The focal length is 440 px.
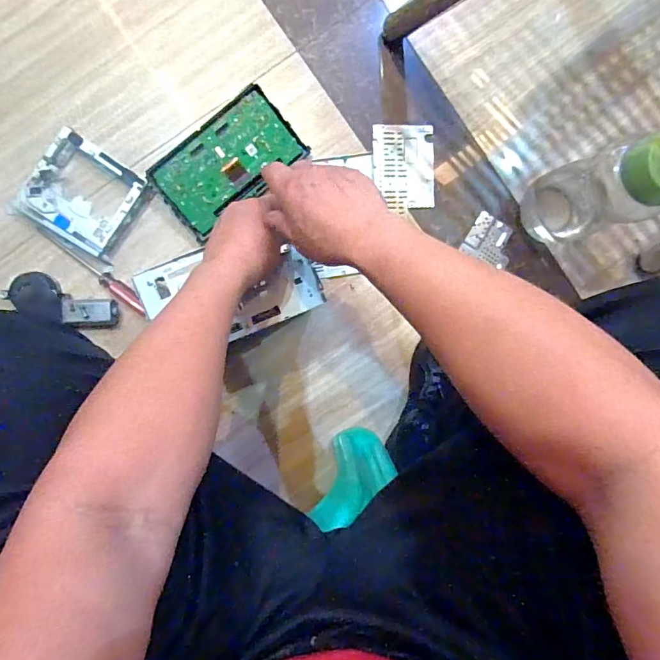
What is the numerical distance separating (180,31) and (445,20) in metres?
0.408

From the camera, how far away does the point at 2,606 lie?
0.198 m

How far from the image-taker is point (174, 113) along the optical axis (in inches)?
26.31

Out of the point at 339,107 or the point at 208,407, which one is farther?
the point at 339,107

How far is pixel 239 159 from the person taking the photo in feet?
2.114

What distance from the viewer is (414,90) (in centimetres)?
68.6

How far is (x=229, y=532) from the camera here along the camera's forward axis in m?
0.377

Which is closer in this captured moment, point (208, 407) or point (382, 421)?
point (208, 407)

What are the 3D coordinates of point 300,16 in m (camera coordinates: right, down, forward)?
(-0.045, -0.479, 0.672)

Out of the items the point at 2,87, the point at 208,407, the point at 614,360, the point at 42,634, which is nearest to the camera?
the point at 42,634

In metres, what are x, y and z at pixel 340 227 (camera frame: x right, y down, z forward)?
(0.008, -0.081, 0.350)

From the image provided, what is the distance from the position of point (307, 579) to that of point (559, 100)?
0.766 meters

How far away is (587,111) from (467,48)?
0.219 m

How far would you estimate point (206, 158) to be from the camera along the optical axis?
2.089 feet

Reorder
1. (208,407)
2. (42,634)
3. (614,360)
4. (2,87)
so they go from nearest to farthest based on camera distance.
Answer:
(42,634), (614,360), (208,407), (2,87)

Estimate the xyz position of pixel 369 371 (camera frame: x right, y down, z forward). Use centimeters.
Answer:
(6.2, 6.6, 69.5)

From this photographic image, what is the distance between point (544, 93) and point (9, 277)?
2.844ft

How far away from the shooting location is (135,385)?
296mm

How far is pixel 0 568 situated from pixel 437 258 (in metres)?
0.305

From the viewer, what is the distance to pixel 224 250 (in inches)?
16.56

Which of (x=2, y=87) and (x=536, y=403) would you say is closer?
(x=536, y=403)

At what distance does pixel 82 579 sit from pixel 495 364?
0.247 metres

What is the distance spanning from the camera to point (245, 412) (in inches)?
26.82
